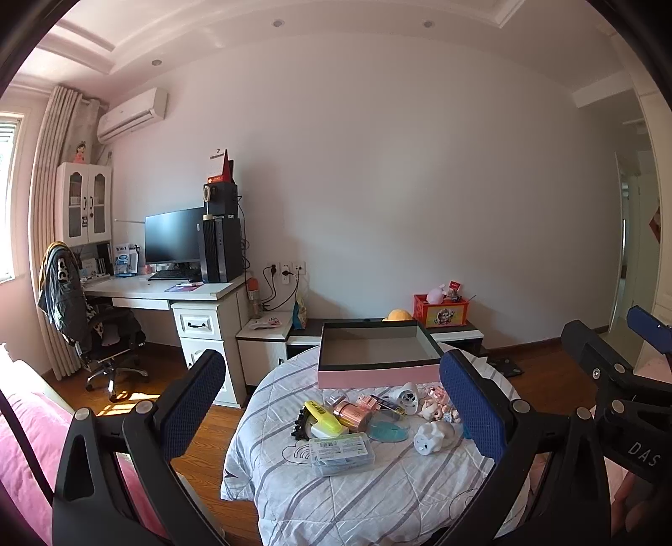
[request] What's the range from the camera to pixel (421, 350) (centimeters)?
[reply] It's roughly 65 centimeters from the lens.
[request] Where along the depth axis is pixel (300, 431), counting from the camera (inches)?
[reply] That's 15 inches.
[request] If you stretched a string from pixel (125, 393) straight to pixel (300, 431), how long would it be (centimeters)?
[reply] Around 175 centimeters, point to point.
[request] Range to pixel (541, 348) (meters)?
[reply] I'd say 1.73 meters.
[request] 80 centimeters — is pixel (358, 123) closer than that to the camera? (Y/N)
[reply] N.
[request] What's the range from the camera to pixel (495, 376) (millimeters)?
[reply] It's about 480 millimeters away.
